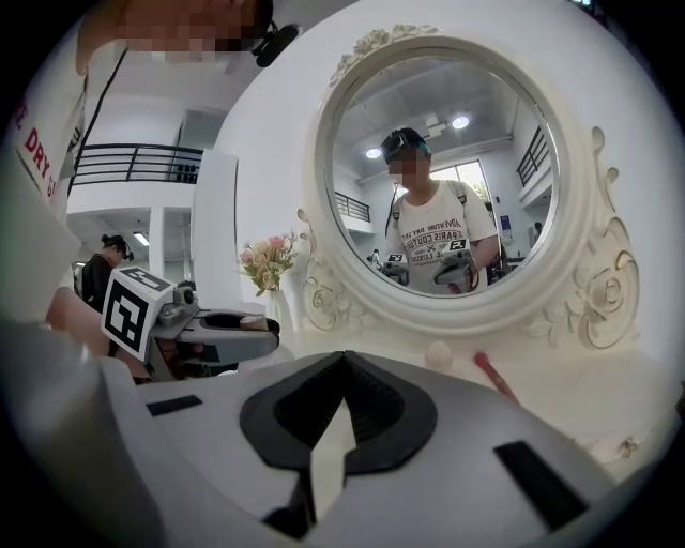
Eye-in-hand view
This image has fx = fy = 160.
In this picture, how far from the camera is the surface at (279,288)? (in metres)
0.454 m

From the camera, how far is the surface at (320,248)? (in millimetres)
360 mm

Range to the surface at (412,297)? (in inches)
9.9 in

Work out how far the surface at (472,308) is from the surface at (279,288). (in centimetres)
45.3 cm

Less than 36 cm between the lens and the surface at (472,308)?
Yes

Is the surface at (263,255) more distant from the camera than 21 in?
No

